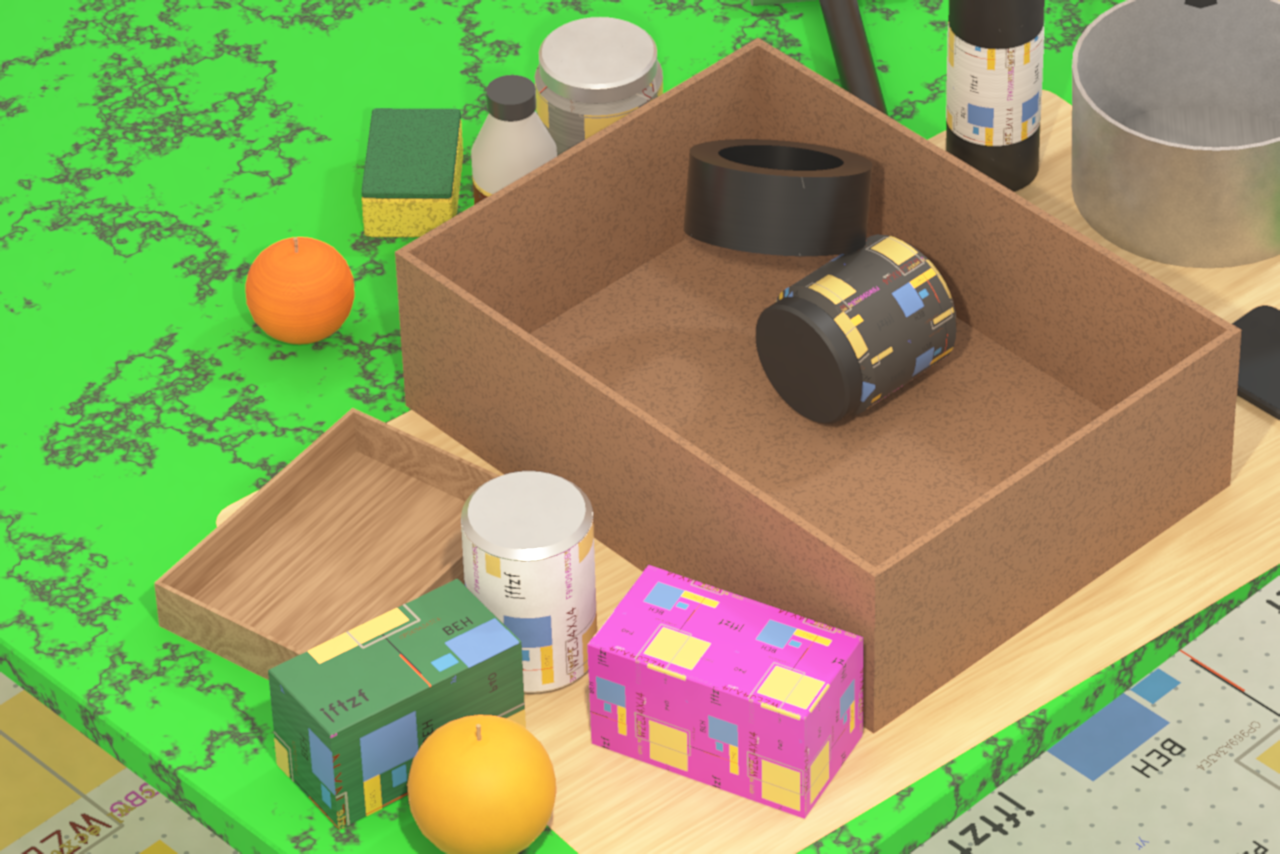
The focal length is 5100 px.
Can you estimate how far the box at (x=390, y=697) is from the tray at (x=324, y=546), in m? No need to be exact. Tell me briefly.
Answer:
0.2 m
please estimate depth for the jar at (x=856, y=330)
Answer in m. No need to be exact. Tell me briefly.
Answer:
Estimated at 3.0 m.
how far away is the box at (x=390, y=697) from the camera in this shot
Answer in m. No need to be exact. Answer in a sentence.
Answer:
The box at (x=390, y=697) sits about 2.8 m away.
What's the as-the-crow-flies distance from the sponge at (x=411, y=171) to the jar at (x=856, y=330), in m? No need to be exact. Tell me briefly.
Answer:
Roughly 0.3 m.
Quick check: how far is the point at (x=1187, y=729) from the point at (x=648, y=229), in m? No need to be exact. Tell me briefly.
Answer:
approx 0.9 m
